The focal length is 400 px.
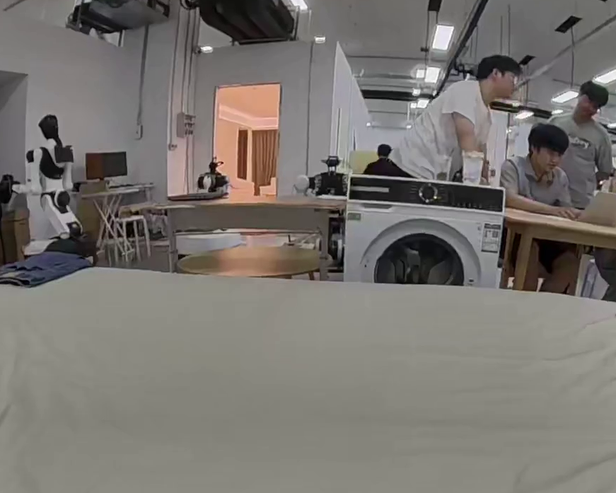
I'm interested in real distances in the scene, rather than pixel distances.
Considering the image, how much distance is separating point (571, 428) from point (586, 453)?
0.165 feet

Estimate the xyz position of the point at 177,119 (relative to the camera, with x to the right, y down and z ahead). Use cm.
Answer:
(-207.5, -205.8, 611.7)

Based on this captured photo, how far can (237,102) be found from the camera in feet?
22.522

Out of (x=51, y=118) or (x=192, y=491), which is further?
(x=51, y=118)

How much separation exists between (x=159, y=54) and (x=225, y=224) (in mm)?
5427

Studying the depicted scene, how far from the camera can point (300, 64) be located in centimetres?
611.9

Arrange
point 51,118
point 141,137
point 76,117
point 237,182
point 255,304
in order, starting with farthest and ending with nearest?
point 237,182 > point 141,137 > point 76,117 > point 51,118 > point 255,304

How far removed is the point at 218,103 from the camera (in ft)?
21.266

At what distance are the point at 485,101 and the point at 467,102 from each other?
0.175m

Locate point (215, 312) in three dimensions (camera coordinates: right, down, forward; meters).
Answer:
(-0.181, 0.123, 0.764)

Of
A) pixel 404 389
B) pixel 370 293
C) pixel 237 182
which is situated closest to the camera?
pixel 404 389

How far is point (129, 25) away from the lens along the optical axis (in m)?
5.442

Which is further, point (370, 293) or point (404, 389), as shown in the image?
point (370, 293)

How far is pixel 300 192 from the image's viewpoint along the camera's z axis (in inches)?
116.73

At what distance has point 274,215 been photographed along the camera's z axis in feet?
5.370

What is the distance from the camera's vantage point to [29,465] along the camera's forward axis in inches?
11.89

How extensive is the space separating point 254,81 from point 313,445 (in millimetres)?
6654

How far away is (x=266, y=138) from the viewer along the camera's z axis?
270.55 inches

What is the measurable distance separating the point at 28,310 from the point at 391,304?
81.2cm

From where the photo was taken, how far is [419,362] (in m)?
0.539

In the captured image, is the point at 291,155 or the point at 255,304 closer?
the point at 255,304

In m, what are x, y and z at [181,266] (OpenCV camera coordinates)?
(-0.606, 0.078, 1.883)

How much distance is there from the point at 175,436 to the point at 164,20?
6751 millimetres
